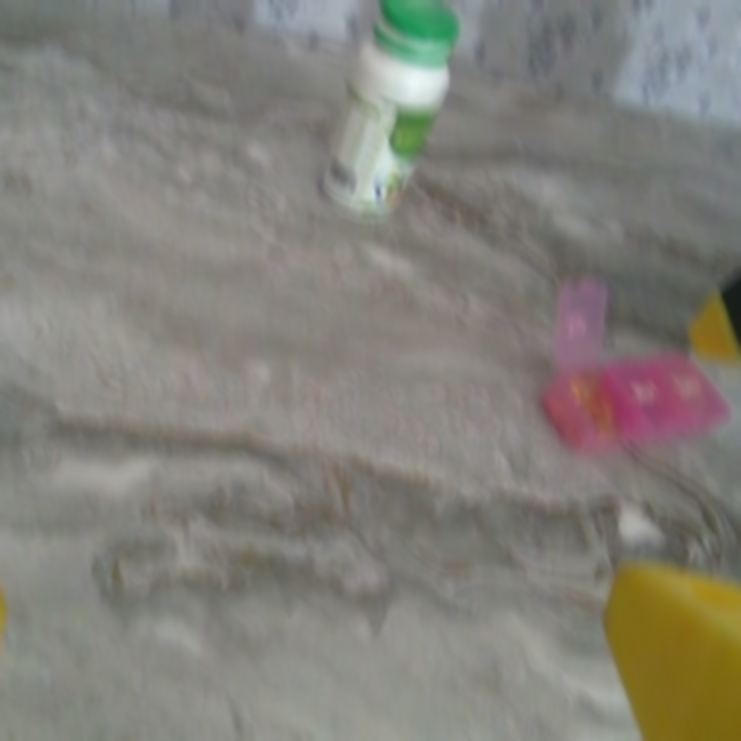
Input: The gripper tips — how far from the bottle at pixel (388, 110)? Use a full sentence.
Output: The distance separating the bottle at pixel (388, 110) from the fingertips is 10.8 inches.
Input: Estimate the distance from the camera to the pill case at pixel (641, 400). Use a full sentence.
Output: The estimated depth of the pill case at pixel (641, 400) from the camera is 11.1 inches.
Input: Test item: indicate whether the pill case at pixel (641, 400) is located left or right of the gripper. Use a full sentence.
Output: The pill case at pixel (641, 400) lies to the gripper's right.
